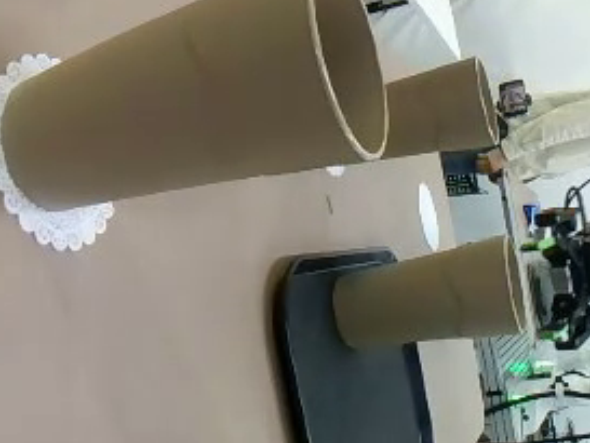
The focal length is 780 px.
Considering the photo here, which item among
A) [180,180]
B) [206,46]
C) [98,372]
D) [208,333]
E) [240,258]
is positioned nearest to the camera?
[206,46]

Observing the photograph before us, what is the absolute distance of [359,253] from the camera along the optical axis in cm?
73.0

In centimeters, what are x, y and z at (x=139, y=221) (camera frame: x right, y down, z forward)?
(-8.7, -0.1, 43.1)

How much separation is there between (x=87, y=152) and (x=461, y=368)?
35.83 inches

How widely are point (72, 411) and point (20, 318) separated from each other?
2.01 inches

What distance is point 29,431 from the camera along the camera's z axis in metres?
0.32

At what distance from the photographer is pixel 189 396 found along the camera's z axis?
0.44 meters

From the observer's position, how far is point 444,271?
0.63 m

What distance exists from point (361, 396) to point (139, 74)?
0.47m

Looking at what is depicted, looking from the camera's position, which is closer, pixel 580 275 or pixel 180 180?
pixel 180 180

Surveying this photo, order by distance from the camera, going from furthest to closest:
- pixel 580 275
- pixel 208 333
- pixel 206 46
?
1. pixel 580 275
2. pixel 208 333
3. pixel 206 46

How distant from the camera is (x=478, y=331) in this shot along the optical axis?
2.055 ft

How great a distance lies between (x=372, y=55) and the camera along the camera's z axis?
34.1cm

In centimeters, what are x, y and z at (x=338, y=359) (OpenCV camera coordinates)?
(3.6, 11.8, 66.4)

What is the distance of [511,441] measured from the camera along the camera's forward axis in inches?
92.40

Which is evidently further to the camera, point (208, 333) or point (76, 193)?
point (208, 333)

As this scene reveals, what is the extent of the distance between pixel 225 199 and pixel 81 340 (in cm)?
19.4

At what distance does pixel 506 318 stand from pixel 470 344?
2.050ft

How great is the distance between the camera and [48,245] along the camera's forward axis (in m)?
0.36

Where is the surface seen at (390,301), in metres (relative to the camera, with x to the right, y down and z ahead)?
(0.079, 0.066, 0.648)

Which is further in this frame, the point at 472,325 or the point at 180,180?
the point at 472,325

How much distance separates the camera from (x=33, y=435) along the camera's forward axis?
31.8 centimetres

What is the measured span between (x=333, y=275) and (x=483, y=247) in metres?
0.14
